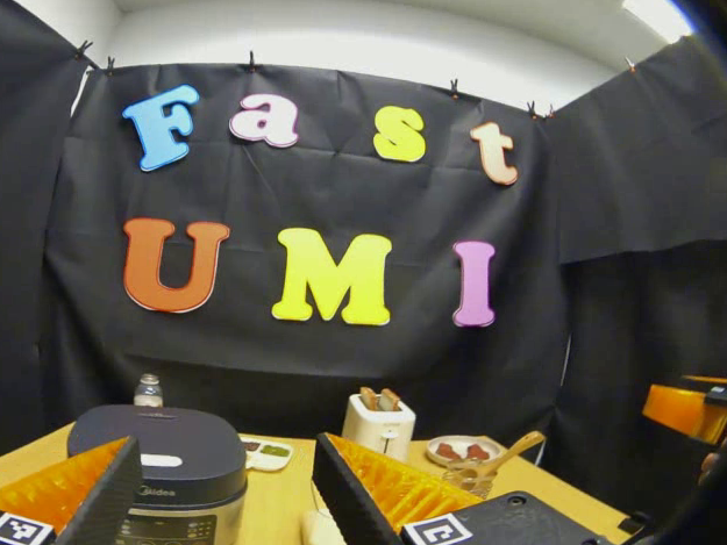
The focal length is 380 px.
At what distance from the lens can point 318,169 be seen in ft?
3.660

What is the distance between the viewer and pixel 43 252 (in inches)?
30.77

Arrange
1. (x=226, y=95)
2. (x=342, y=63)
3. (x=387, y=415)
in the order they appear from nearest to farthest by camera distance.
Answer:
(x=387, y=415) → (x=226, y=95) → (x=342, y=63)

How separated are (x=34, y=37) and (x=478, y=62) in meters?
1.817

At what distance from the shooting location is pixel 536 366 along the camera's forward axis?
3.889ft

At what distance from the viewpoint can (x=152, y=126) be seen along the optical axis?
988 mm

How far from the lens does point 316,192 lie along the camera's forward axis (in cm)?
110.3

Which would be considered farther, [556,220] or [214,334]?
[556,220]

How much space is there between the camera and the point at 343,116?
1164mm

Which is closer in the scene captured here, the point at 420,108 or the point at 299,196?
the point at 299,196

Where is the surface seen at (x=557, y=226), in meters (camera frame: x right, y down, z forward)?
(0.772, -0.196, 1.279)

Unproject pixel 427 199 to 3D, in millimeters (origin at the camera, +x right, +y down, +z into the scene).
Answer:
(221, -267, 1194)

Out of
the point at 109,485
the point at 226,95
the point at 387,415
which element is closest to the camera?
the point at 109,485

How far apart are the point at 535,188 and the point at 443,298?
2.130 ft

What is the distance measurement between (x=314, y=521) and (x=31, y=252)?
1054 millimetres

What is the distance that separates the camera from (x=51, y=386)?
2.475ft

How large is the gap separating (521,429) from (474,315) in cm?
53.2

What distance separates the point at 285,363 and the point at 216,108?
37.70 inches

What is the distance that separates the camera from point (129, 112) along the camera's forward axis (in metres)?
0.969

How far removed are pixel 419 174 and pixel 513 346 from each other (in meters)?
0.720

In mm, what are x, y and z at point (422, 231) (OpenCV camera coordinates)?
(194, -144, 1168)

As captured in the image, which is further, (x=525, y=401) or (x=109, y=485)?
(x=525, y=401)

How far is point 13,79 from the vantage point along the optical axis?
1.843 feet
